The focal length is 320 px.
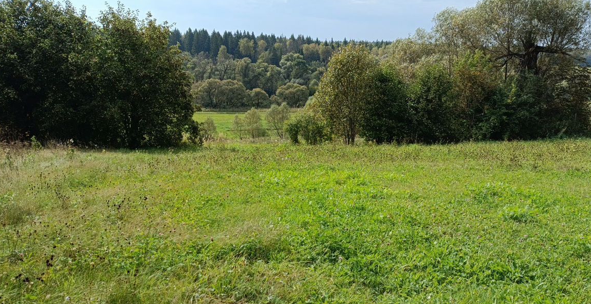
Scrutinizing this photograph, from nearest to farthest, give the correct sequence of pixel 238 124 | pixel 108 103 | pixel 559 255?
pixel 559 255, pixel 108 103, pixel 238 124

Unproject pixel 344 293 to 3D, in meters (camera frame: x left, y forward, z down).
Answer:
(-0.60, 3.77, 1.70)

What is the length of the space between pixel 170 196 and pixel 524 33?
2554 cm

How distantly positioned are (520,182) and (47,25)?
21.6m

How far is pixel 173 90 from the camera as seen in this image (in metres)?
18.3

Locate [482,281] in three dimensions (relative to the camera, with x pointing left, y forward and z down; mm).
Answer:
(-2432, 4025, 1680)

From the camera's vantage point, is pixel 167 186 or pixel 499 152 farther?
pixel 499 152

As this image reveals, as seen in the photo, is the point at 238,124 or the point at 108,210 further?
the point at 238,124

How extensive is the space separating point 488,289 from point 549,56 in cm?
2627

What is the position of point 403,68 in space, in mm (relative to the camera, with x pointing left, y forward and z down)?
(-8792, 25810, -6785)

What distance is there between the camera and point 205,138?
2396 centimetres

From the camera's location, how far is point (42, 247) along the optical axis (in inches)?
169

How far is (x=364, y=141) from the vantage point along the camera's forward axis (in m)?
21.6

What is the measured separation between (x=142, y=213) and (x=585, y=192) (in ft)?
32.3

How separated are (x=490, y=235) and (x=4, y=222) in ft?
25.7

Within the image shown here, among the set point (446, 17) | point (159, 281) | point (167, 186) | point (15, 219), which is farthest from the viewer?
point (446, 17)

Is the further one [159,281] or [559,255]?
[559,255]

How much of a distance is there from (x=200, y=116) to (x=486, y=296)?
63.6m

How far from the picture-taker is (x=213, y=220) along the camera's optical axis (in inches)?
229

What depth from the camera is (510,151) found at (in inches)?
531

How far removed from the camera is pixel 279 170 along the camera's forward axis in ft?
33.3

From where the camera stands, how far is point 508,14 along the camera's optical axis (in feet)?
72.2

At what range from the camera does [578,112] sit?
21.6 metres
